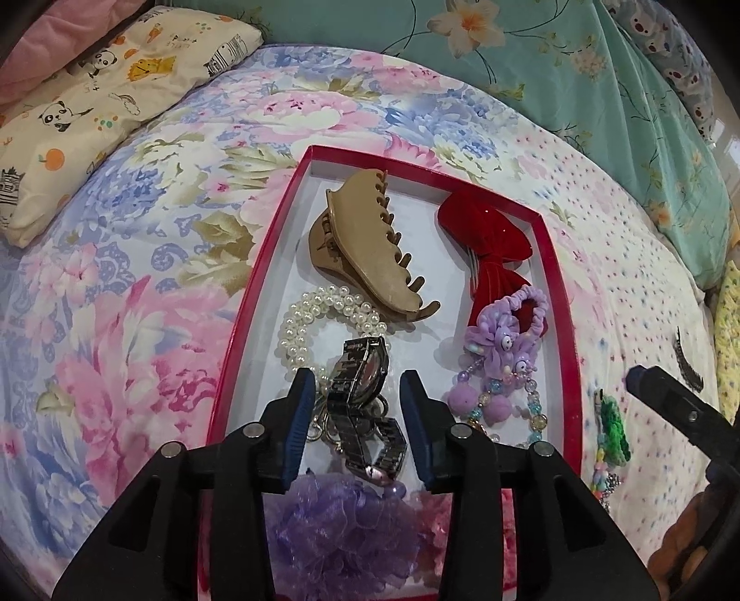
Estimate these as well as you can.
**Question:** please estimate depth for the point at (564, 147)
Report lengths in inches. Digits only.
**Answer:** 12.5

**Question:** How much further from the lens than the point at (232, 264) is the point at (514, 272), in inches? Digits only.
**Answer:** 1.0

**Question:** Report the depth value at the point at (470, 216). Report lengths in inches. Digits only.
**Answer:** 7.8

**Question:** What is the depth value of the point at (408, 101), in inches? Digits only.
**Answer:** 11.6

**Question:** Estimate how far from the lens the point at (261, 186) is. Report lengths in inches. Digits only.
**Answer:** 7.8

